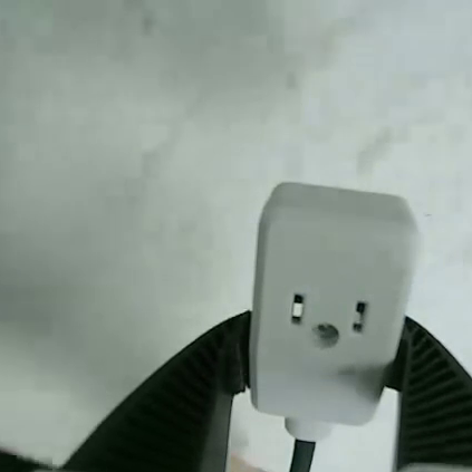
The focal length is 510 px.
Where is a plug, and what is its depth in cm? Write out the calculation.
Pixel: (336, 248)
Edge pixels: (253, 306), (402, 323)
Size in the image = √((402 - 253)² + (323 - 306)²) = 150 px
True size ≈ 3.3 cm
Depth = focal length × true size / size in the image = 510 × 3.3 / 150 = 11.2 cm
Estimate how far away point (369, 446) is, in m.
0.261
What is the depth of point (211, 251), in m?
0.219
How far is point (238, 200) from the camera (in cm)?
20.7
